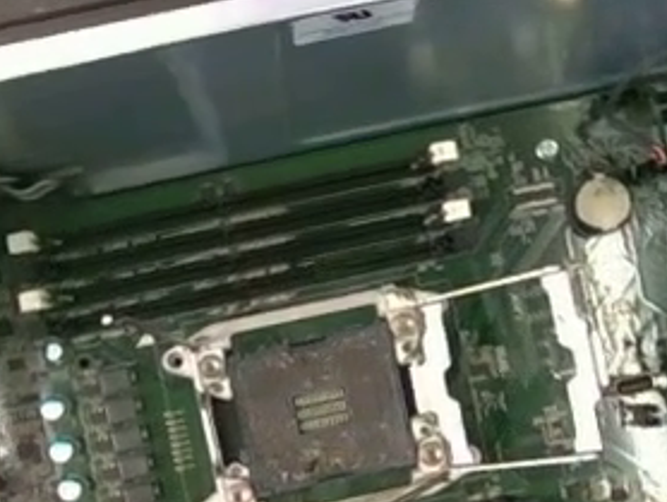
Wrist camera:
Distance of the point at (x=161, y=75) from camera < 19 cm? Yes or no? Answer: No.
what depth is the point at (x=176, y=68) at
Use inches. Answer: 9 in.
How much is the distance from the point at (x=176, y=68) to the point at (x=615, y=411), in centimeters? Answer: 20 cm.
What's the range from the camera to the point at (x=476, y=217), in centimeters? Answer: 35 cm.
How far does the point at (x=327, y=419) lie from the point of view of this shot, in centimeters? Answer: 33 cm.
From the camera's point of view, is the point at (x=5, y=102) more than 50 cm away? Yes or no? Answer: No.
